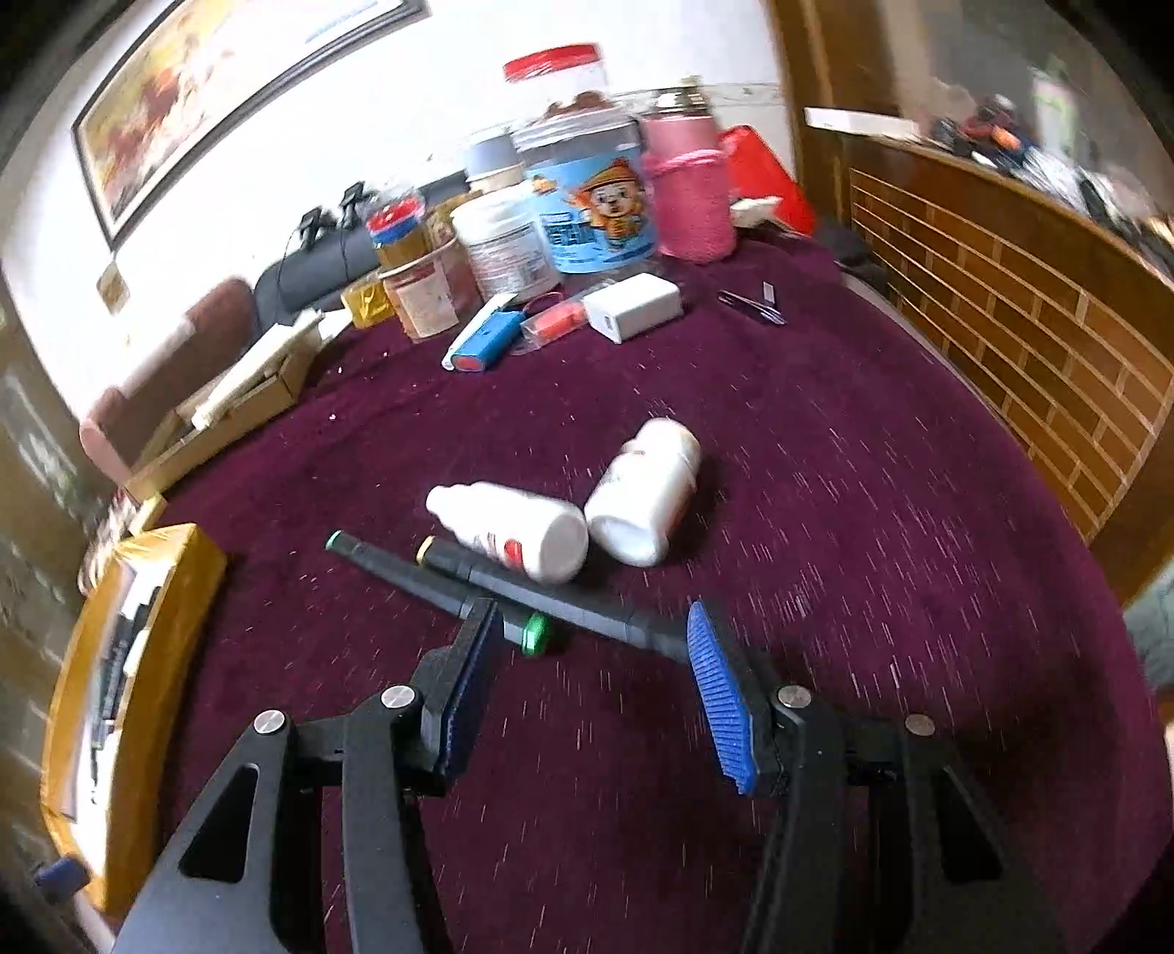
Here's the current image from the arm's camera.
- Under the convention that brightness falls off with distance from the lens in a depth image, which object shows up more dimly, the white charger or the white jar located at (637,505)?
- The white charger.
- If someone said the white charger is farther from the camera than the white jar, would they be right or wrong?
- Right.
